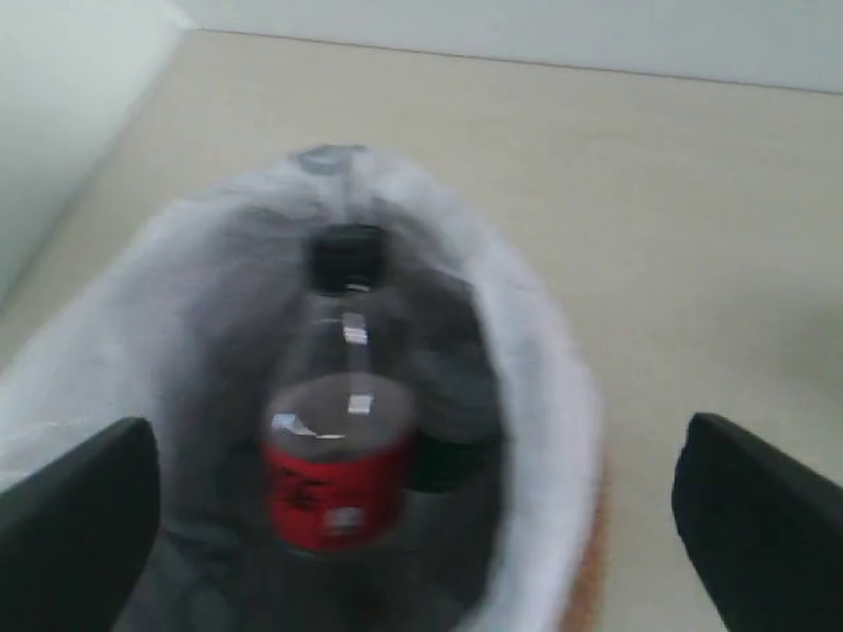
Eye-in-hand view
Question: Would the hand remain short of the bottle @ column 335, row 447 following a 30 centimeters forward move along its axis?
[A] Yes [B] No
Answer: [B]

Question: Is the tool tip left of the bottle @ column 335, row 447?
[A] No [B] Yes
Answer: [A]

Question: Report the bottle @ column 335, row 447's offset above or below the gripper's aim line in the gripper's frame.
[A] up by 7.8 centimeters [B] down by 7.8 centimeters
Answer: [B]

